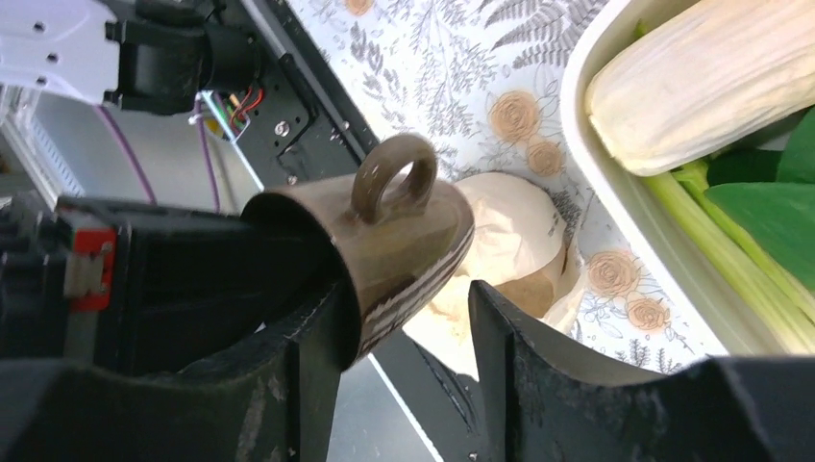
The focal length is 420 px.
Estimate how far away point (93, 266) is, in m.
0.094
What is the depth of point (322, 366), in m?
0.102
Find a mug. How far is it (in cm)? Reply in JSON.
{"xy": [391, 217], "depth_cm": 13.7}
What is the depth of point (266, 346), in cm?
8.6
